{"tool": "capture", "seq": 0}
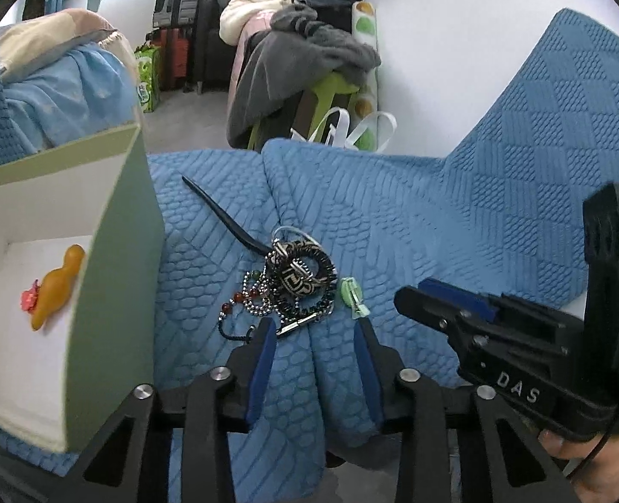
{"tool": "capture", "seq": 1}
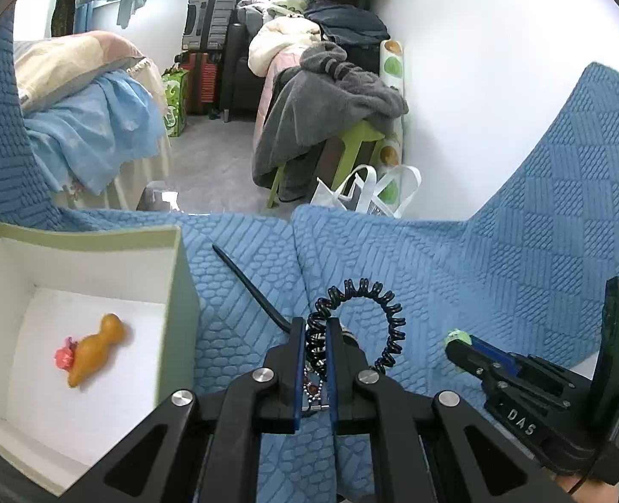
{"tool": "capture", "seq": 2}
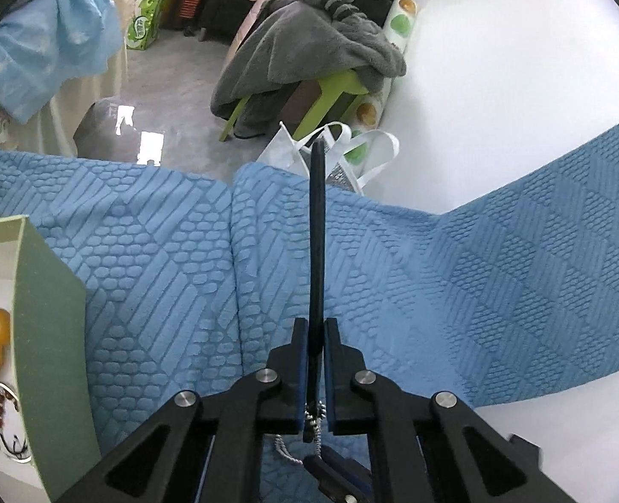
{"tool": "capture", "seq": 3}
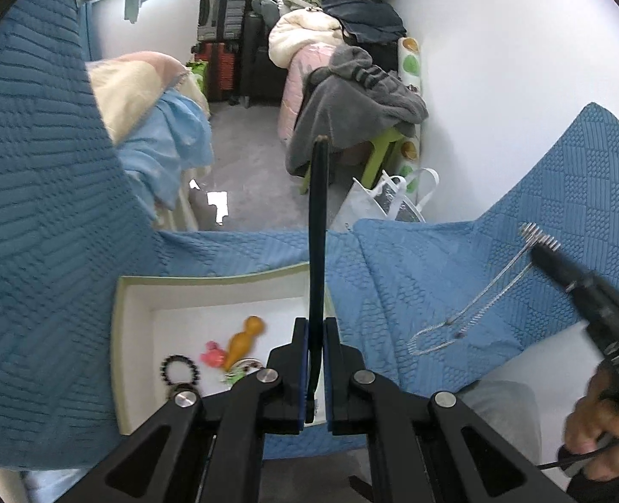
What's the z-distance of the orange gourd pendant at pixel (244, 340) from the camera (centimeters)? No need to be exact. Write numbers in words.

Thirty-two centimetres

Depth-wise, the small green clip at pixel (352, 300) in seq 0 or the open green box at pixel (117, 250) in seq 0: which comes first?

The open green box

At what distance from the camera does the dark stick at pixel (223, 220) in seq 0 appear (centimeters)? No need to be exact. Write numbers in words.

Twenty-three centimetres

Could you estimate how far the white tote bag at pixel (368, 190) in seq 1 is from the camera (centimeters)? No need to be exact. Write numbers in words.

Fifty-one centimetres

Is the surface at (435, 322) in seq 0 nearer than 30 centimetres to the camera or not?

Yes

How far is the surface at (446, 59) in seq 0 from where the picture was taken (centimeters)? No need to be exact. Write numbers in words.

Forty-eight centimetres

